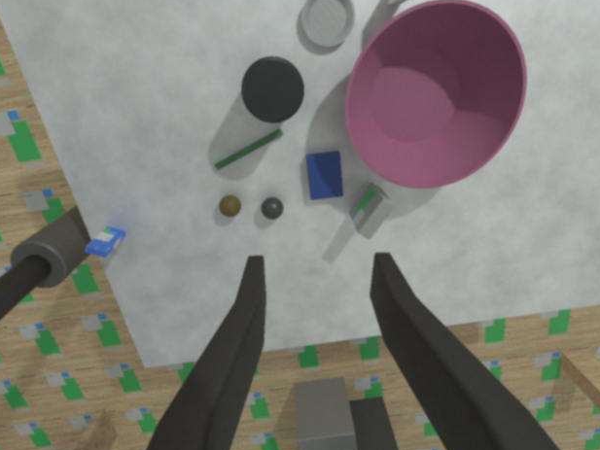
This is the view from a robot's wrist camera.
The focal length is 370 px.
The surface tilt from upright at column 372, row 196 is 0°.
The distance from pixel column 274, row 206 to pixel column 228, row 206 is 2.8 inches.
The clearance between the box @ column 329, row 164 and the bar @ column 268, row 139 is 1.8 inches.
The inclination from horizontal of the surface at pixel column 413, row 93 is 0°.
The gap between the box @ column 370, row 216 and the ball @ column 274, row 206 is 4.2 inches.
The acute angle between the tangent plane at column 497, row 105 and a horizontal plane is 62°.
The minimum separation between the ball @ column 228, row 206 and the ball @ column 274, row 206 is 1.2 inches.
